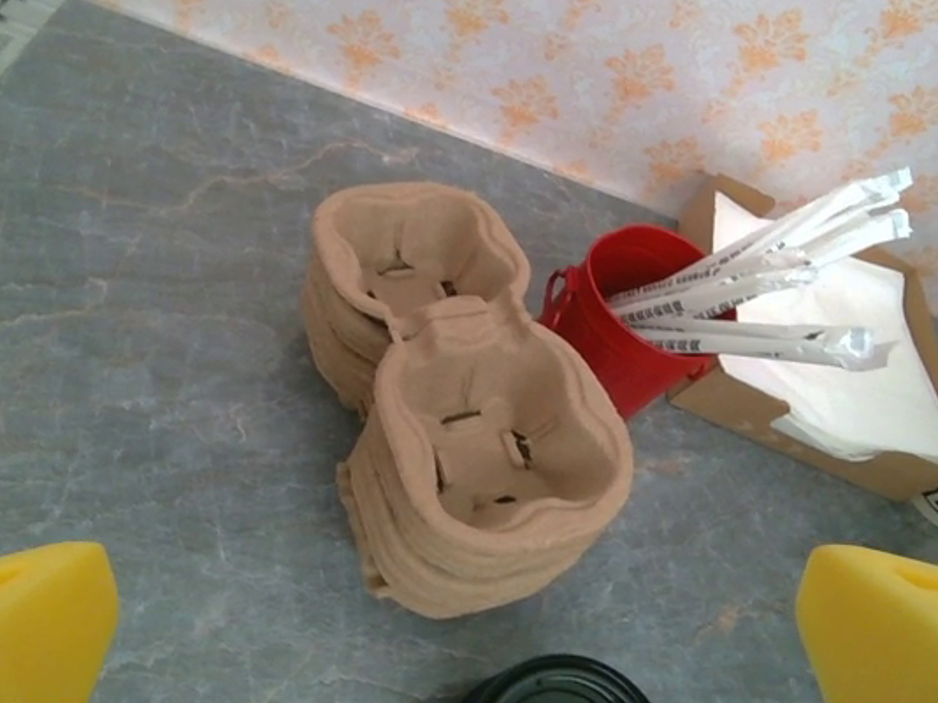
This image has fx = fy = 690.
After a top-bottom mirror of this image, would the red cup sit in the left or right half?
Answer: right
Treating the picture as a map oriented with south at the top, which is further south: the red cup or the black lid?
Answer: the red cup
With x growing to the right, is centre_x minus the red cup's x less than zero?
Answer: yes
